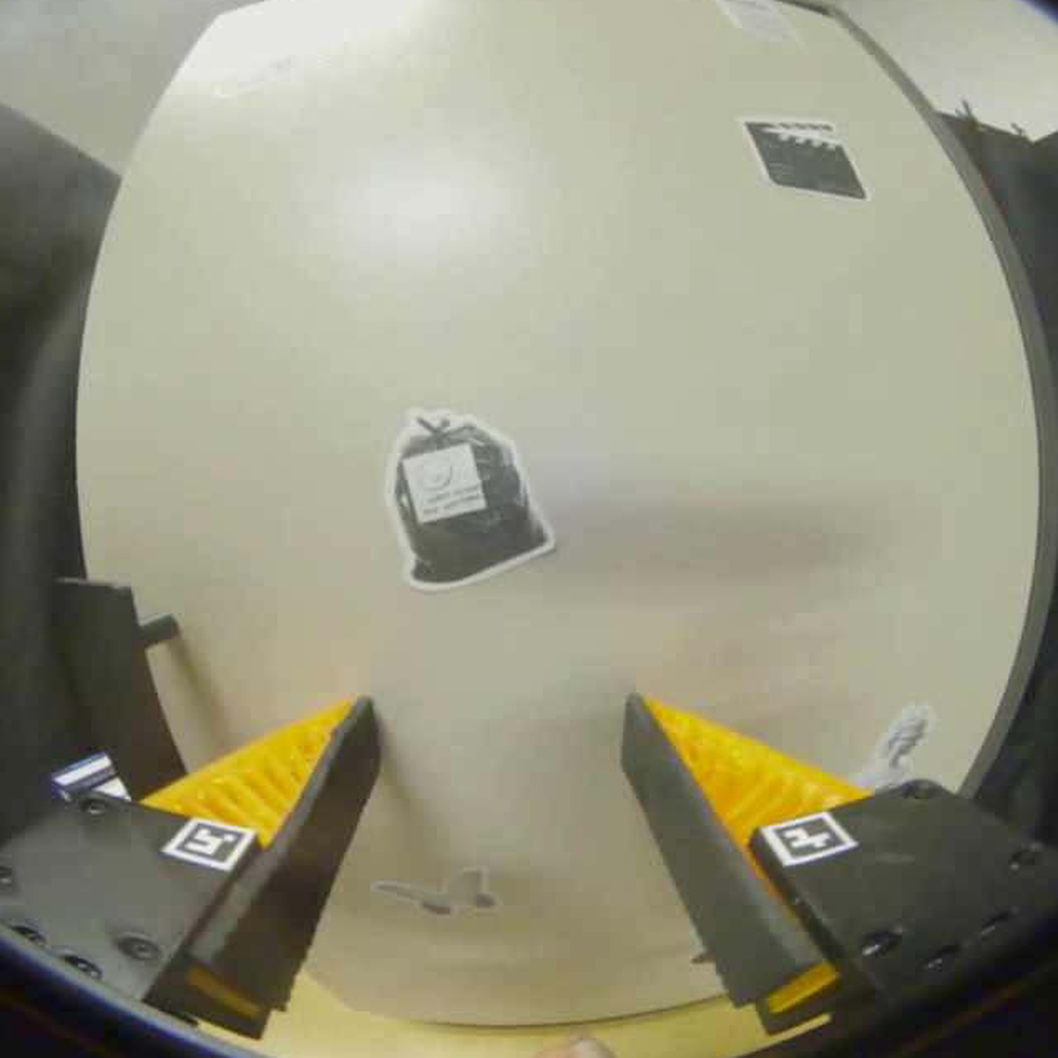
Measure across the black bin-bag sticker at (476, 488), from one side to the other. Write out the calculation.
Physical size ≈ 3.7 cm
Edges: (390, 508), (524, 478)
Size in pixels = √((524 − 390)² + (508 − 478)²) = 137 px
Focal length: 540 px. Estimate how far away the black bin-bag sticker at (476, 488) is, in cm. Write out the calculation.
Distance from the camera = focal length × physical size ÷ size in pixels = 540 × 3.7 ÷ 137 = 14.6 cm
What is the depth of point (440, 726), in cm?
14.1
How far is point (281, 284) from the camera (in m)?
0.149
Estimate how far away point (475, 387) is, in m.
0.144
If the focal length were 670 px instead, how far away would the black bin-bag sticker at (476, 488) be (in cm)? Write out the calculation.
Distance from the camera = focal length × physical size ÷ size in pixels = 670 × 3.7 ÷ 137 = 18.1 cm
